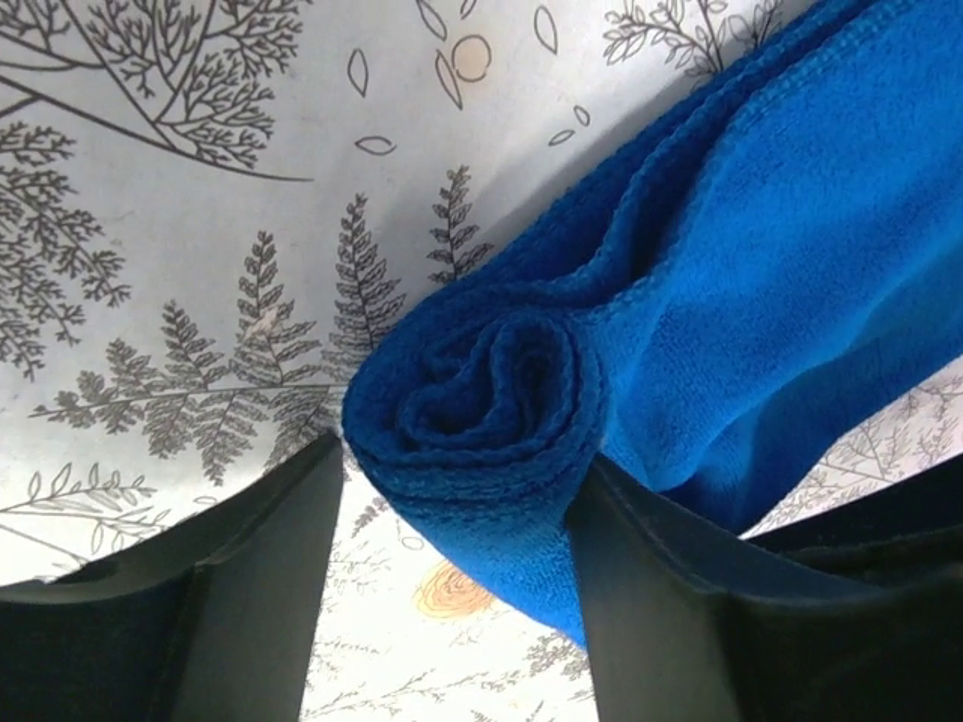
fingertips to the blue cloth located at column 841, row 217, forward component along the gripper's axis only?
A. 4.0cm B. 1.8cm
-> A.
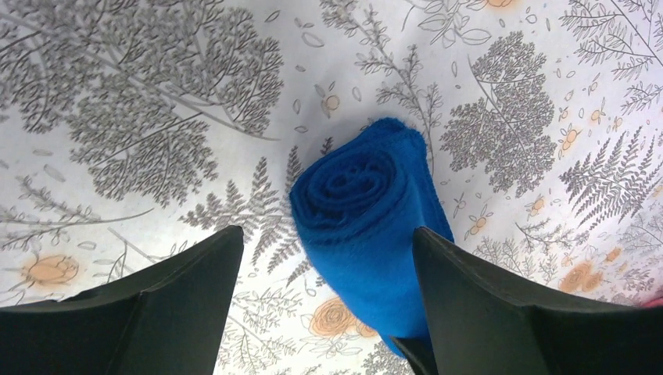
fingertips to the blue cloth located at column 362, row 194, forward component along the gripper's axis only?
A. 2.1cm B. 1.0cm
-> A.
